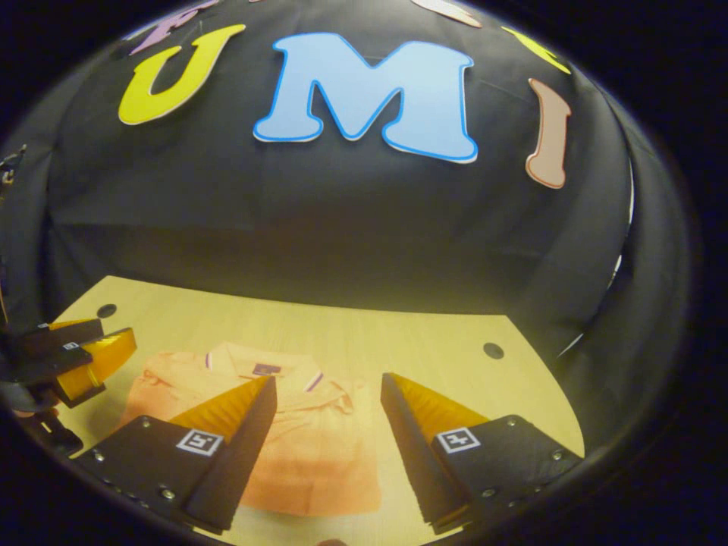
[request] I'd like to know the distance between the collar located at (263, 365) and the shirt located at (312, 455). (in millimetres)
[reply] 169 mm
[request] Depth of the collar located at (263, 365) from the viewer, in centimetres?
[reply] 30.9 cm
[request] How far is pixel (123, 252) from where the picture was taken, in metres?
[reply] 0.343 m
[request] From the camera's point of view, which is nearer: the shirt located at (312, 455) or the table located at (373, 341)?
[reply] the shirt
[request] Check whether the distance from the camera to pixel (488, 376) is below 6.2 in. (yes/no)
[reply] no
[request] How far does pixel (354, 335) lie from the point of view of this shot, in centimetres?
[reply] 41.6 cm
